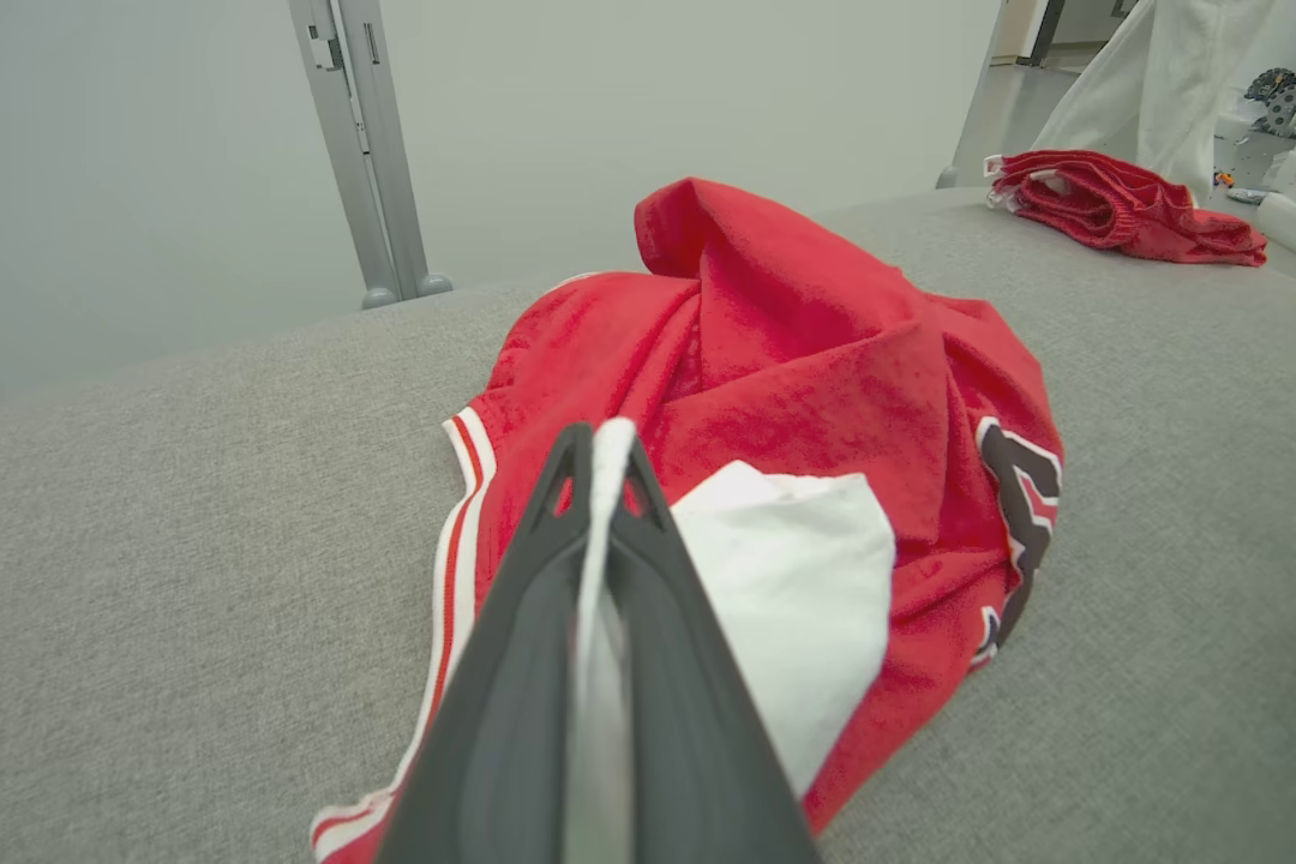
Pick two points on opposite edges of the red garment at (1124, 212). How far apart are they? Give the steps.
Real size: about 5.6 cm
Edges: (1114, 248), (1139, 166)
Size in the image = sqrt((1139 - 1114)^2 + (248 - 166)^2) = 86 px
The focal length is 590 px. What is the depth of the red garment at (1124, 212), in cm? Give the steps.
Depth = focal length * real size / size in the image = 590 * 5.6 / 86 = 38.4 cm
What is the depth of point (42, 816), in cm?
14.3
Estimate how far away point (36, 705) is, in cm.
16.6
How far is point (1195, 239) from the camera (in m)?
0.396
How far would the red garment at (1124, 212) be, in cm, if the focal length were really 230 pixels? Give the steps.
Depth = focal length * real size / size in the image = 230 * 5.6 / 86 = 15.0 cm
